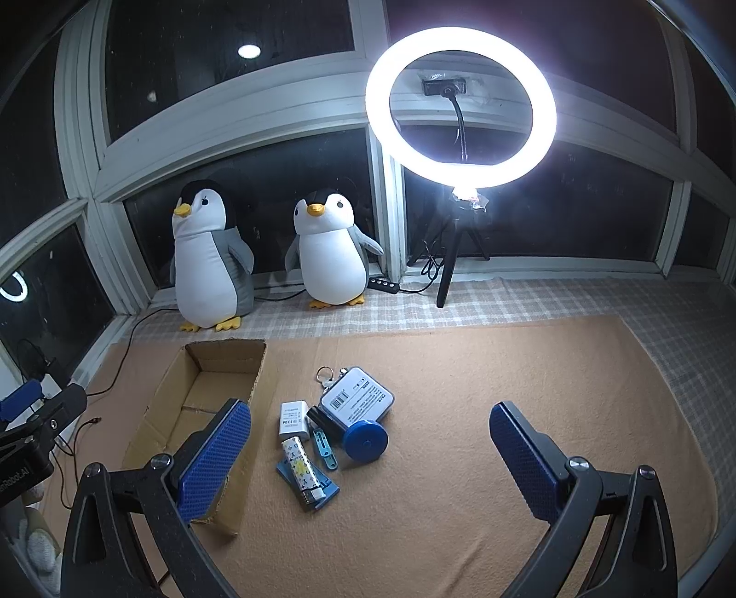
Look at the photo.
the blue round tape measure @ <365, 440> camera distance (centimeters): 29.1
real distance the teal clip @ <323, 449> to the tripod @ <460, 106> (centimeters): 52.9
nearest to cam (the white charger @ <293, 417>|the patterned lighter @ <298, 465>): patterned lighter
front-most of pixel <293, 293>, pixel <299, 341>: pixel <299, 341>
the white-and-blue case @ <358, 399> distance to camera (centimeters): 32.9
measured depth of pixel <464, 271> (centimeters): 58.8
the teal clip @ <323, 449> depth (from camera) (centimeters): 29.3
